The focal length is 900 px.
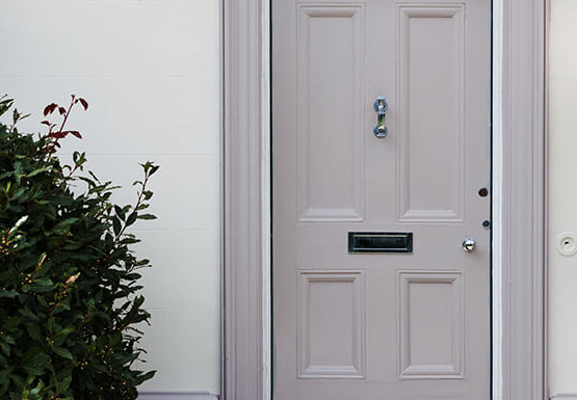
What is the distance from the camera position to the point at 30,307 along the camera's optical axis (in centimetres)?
317

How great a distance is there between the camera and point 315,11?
425 cm

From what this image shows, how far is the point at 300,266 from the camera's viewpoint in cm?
429

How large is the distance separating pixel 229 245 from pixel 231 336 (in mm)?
409

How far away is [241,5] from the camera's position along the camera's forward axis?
13.5 ft

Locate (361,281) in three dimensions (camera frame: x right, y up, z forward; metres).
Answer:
(0.35, -0.39, 4.28)

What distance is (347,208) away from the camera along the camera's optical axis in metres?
4.27

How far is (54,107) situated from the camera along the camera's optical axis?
3654 millimetres

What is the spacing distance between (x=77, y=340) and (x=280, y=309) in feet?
3.94

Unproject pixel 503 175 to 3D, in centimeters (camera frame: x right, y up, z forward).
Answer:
(98, 11, 404)

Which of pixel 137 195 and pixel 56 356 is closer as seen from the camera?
pixel 56 356

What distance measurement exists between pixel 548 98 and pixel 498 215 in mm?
587

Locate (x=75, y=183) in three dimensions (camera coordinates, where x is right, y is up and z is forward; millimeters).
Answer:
(-948, 75, 4150)

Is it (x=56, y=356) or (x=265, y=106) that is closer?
(x=56, y=356)

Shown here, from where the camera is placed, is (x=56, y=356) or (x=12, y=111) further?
(x=12, y=111)

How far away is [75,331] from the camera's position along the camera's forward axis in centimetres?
332

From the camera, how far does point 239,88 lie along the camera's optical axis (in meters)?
4.11

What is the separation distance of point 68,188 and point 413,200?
160 cm

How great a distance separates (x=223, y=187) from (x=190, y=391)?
3.07ft

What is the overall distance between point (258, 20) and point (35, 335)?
1757mm

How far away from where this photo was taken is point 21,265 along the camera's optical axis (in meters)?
3.14
